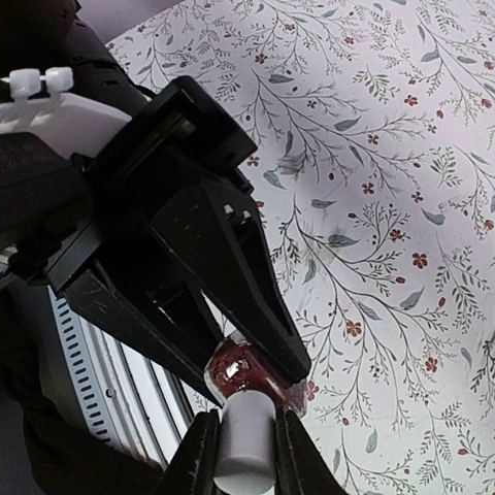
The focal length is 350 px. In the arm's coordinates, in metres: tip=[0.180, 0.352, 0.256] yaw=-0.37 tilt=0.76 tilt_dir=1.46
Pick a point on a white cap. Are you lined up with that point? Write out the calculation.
White cap: at (244, 471)
Going straight down, the gripper lands at: (305, 369)
Error right in the picture ≈ 0.006 m (measured parallel to the ground, though from here the point appears left of the landing spot)
Error up in the picture ≈ -0.005 m
Picture right, in the arm's axes = (cos(yaw), sin(yaw)) = (cos(-0.37), sin(-0.37)) = (0.932, -0.362)
Picture up, in the arm's axes = (-sin(yaw), cos(yaw)) = (0.362, 0.932)
Move = error right × picture right + error up × picture up = 0.006 × (0.932, -0.362) + (-0.005) × (0.362, 0.932) = (0.004, -0.007) m
New position = tip + move = (0.180, 0.352) + (0.004, -0.007) = (0.184, 0.345) m
Length of the move = √(0.004² + (-0.007)²) = 0.008 m
Lined up (within 0.02 m)? 0.008 < 0.02, so yes
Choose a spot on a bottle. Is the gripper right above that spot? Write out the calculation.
Bottle: at (250, 389)
Going straight down, the gripper lands at: (305, 369)
Error right in the picture ≈ 0.000 m
Error up in the picture ≈ 0.010 m (measured parallel to the ground, though from here the point appears below the landing spot)
Picture right, in the arm's axes = (cos(yaw), sin(yaw)) = (cos(-0.37), sin(-0.37)) = (0.932, -0.362)
Picture up, in the arm's axes = (-sin(yaw), cos(yaw)) = (0.362, 0.932)
Move = error right × picture right + error up × picture up = 0.000 × (0.932, -0.362) + 0.010 × (0.362, 0.932) = (0.004, 0.009) m
New position = tip + move = (0.180, 0.352) + (0.004, 0.009) = (0.184, 0.361) m
Length of the move = √(0.004² + 0.009²) = 0.010 m
Lined up (within 0.02 m)? 0.010 < 0.02, so yes
